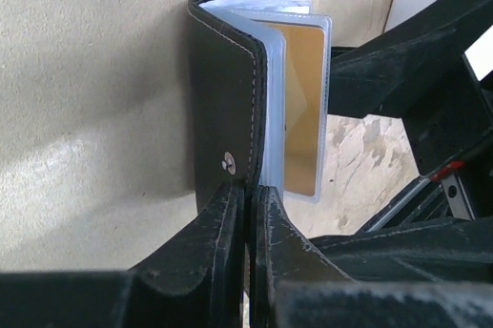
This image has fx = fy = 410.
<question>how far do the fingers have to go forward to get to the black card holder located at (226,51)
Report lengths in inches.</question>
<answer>1.6 inches</answer>
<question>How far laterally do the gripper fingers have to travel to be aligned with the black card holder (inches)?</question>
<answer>left by 0.4 inches</answer>
